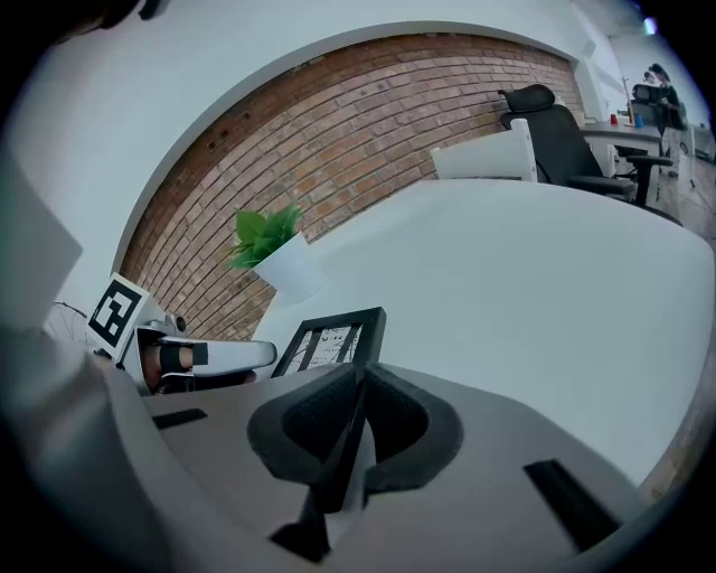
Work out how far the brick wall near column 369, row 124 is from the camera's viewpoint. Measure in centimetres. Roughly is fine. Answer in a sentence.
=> The brick wall near column 369, row 124 sits 54 cm from the camera.
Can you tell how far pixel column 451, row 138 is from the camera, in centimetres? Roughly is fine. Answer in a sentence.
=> Seen from the camera, pixel column 451, row 138 lies at a depth of 59 cm.
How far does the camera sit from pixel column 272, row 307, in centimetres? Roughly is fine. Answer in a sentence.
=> The depth at pixel column 272, row 307 is 36 cm.
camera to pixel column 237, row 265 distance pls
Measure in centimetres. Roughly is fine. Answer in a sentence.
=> In camera coordinates, pixel column 237, row 265 has a depth of 24 cm.
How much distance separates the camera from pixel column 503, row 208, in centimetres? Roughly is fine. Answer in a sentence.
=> By my estimate, pixel column 503, row 208 is 20 cm from the camera.
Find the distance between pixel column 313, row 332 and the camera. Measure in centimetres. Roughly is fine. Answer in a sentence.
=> The camera is separated from pixel column 313, row 332 by 18 cm.
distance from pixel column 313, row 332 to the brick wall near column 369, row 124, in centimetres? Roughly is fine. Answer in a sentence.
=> The direct distance between pixel column 313, row 332 and the brick wall near column 369, row 124 works out to 80 cm.
